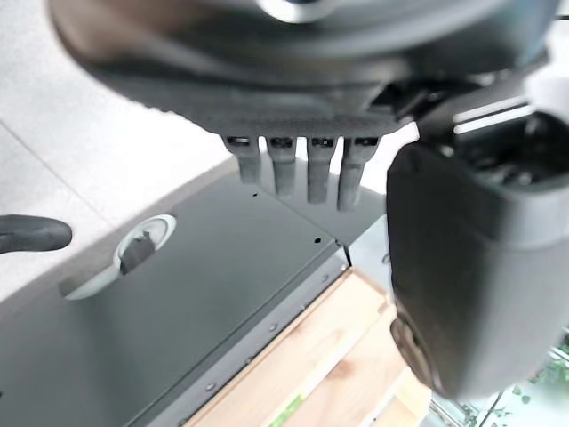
Prompt: Which has the lower depth value, point <29, 213> or point <319, 408>? Reply in plain English.
Response: It's point <319, 408>.

Prompt: Give the depth of point <121, 405> relative to the camera. Reply in plain English.
Response: 11.3 in, roughly.

Prompt: I want to know how far point <32, 277> is from the camera. Reply in plain English.
Response: Looks like 19.1 in.

Prompt: From where this photo was taken, how far away is point <14, 339>? Reply in plain English.
Response: Its depth is about 15.5 in.

Prompt: From where this photo was taken, how far away is point <80, 246>? Reply in plain English.
Response: Point <80, 246> sits about 20.2 in away.

Prompt: I'm checking: point <429, 394> further than 10 in from the camera?
Response: yes

